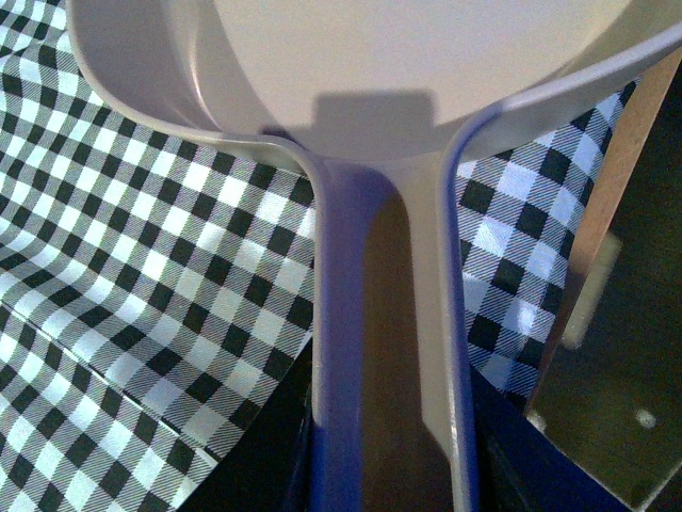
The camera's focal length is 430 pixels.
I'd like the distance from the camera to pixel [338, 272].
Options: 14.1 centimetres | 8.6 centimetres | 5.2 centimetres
8.6 centimetres
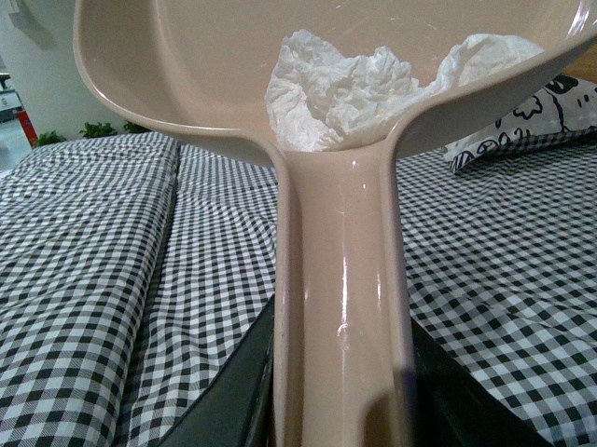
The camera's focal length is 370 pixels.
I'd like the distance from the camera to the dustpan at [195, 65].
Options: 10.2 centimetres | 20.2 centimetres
20.2 centimetres
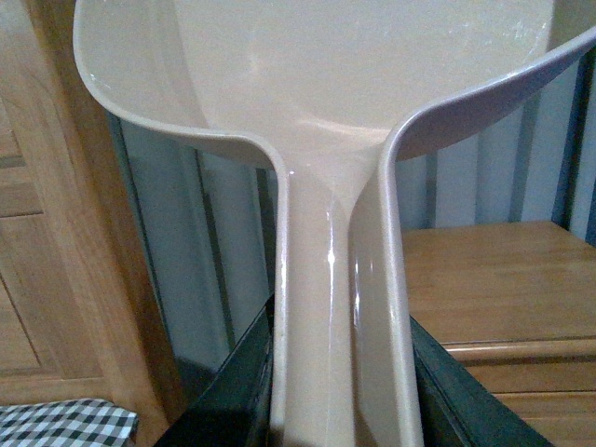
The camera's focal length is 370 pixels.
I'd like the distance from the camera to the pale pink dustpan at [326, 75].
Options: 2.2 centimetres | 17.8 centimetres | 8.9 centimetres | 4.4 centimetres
17.8 centimetres
